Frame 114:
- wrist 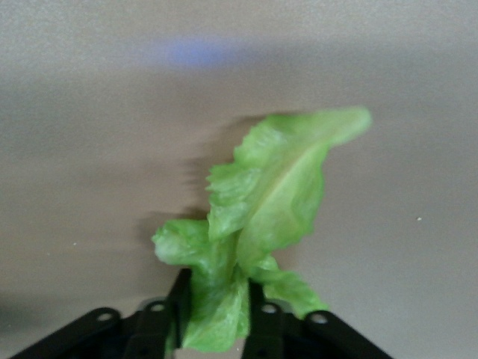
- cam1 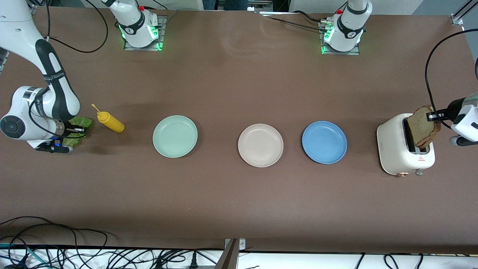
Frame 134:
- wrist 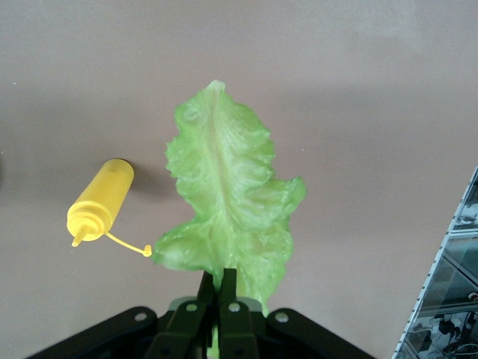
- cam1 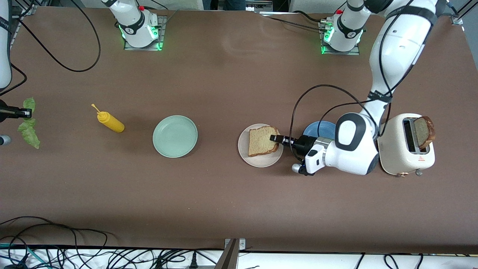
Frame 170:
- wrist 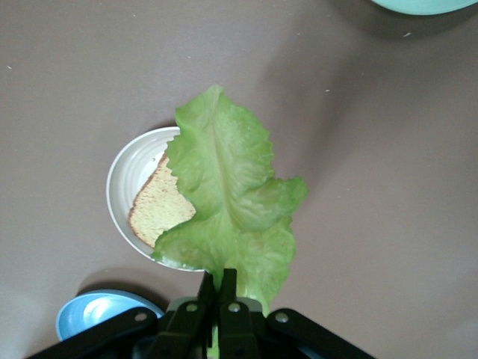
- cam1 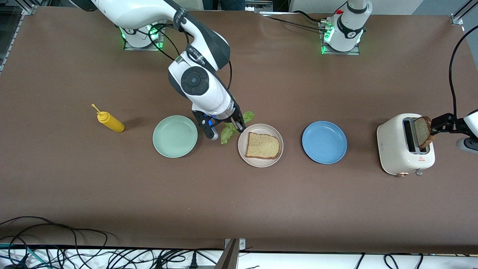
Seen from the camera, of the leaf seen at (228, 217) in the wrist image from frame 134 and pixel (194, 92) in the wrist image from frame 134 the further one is pixel (194, 92) in the wrist image from frame 134.
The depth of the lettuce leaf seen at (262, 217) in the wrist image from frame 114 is 5.0 inches.
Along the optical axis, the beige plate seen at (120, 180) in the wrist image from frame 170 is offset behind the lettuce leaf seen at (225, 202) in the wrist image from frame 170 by 8.2 inches.
